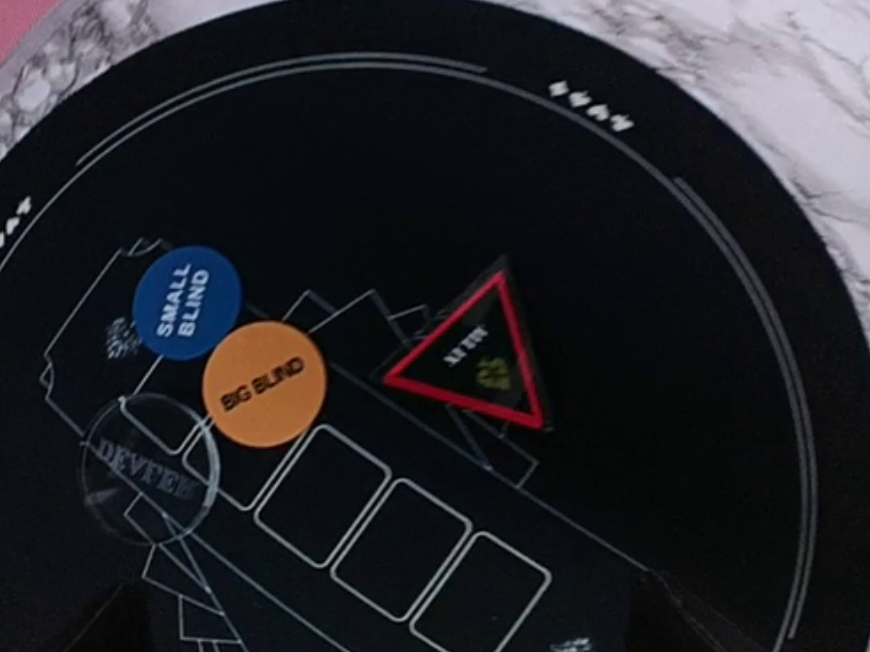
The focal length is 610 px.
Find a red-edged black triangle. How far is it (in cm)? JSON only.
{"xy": [473, 364], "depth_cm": 22.6}
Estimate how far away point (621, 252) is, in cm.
23.6
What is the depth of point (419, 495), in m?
0.217
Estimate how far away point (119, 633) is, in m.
0.078
